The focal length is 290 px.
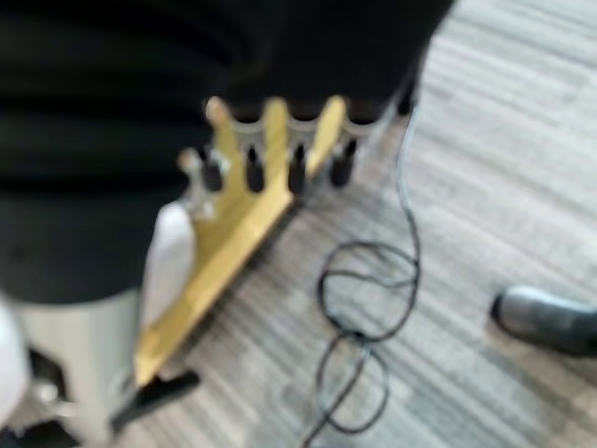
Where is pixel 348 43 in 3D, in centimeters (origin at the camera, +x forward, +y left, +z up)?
(7.0, -1.5, 4.6)

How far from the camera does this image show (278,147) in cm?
41.3

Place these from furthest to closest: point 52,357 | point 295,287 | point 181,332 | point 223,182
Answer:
point 295,287 > point 181,332 > point 223,182 > point 52,357

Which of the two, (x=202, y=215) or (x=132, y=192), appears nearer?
(x=132, y=192)

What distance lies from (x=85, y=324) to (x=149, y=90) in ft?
0.240

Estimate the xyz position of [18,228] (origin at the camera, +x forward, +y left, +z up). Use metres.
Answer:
(0.063, 0.057, 0.002)

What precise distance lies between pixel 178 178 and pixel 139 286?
0.041 metres

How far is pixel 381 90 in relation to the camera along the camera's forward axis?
84 millimetres

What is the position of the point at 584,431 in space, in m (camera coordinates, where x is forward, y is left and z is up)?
(0.351, -0.364, -0.236)

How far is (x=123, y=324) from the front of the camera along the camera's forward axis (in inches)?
3.85

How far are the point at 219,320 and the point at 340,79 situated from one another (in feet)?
1.547

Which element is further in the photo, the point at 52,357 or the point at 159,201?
the point at 52,357

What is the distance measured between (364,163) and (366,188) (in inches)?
1.82

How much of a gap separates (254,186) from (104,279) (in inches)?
3.67

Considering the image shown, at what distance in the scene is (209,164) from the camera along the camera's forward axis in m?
0.136

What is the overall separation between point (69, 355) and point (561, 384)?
0.520 m

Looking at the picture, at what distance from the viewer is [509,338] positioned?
0.397m

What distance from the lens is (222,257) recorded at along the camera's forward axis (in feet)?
1.284

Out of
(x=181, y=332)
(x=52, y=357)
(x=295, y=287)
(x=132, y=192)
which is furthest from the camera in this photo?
(x=295, y=287)

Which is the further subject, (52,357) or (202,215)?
(202,215)

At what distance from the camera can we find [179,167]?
7.0cm

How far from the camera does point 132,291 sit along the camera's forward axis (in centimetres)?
9.1

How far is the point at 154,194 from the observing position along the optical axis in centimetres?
6.9
